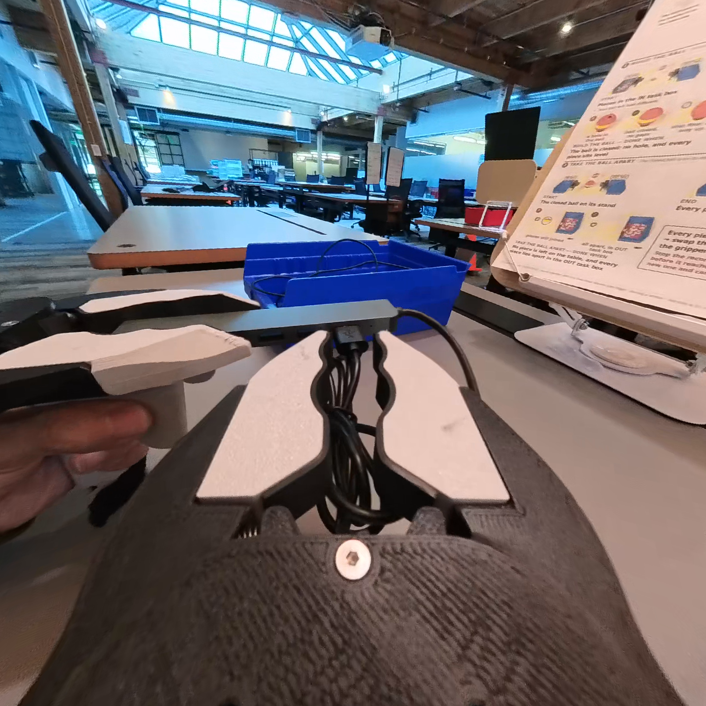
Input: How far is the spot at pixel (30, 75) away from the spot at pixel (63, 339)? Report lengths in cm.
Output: Around 736.3 cm
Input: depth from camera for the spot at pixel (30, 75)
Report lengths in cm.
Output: Around 429.2 cm
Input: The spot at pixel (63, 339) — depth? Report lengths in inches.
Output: Around 4.8 in
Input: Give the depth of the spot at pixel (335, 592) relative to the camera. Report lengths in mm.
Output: Around 46 mm
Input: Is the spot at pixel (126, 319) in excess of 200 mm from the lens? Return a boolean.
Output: False
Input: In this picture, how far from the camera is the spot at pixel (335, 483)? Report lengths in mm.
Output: Around 108 mm
